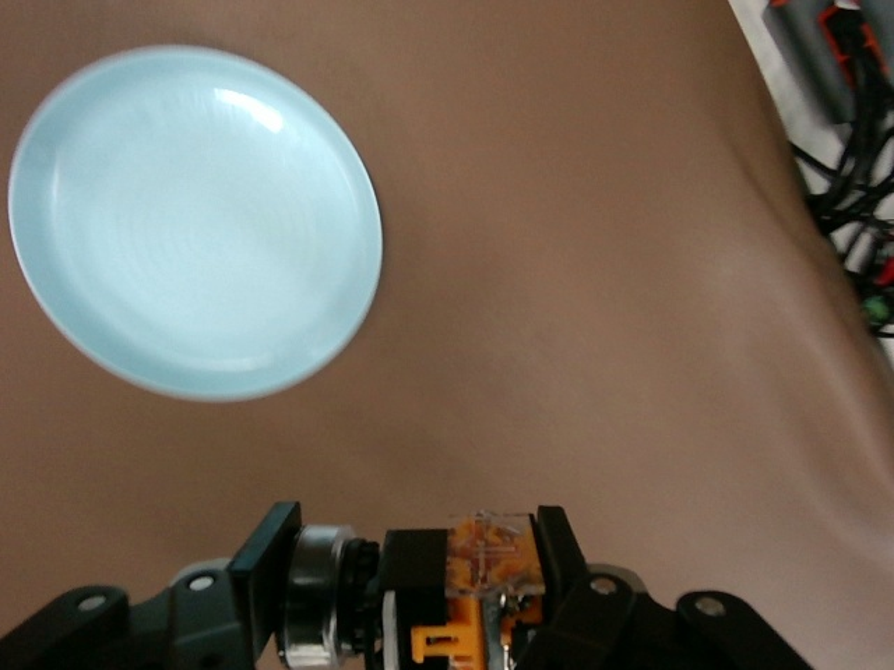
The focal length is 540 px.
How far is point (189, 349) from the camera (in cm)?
32.0
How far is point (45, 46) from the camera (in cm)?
26.3
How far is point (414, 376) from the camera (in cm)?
36.4
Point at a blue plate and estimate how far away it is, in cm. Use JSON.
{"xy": [193, 212], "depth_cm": 29.7}
